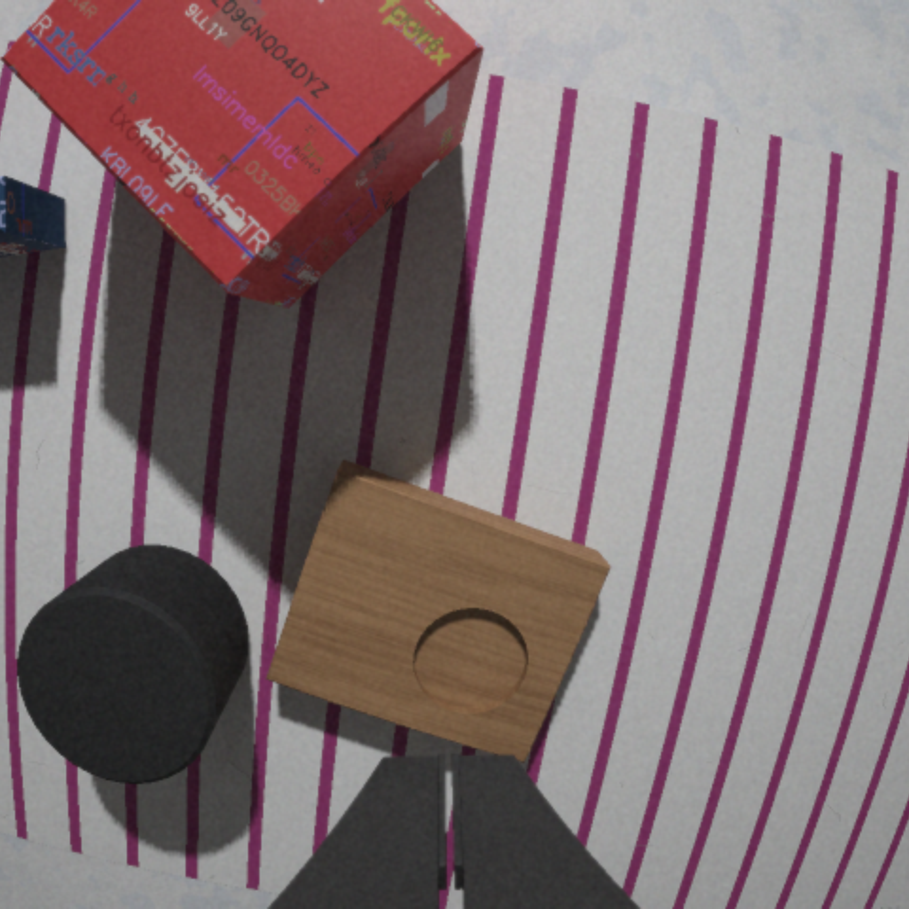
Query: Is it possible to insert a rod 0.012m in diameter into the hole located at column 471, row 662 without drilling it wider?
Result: yep
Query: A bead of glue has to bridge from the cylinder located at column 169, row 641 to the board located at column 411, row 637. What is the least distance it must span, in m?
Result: 0.007m
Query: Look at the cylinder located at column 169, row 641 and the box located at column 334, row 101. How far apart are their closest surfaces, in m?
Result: 0.064m
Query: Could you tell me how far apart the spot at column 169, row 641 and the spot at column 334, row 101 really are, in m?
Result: 0.107m
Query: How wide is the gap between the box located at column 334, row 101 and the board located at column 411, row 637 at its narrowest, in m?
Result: 0.038m
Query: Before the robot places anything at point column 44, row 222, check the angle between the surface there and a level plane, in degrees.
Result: 90 degrees
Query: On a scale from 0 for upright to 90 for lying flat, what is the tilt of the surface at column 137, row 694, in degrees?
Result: 90 degrees
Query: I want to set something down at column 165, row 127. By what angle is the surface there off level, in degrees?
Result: 0 degrees
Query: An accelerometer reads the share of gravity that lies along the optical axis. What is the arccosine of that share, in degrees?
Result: 8 degrees
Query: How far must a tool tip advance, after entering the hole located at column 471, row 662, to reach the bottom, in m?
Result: 0.004m
